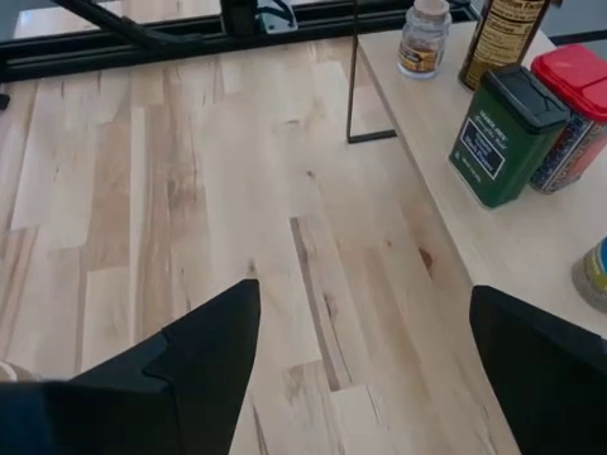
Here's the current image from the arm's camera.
In the picture, do the jaws of the gripper sit to the left or to the right of the dark green tin at (517, 118)?

left

How should the gripper move sideways to get away from the red-topped tin at (593, 87): to the left or to the right?

left

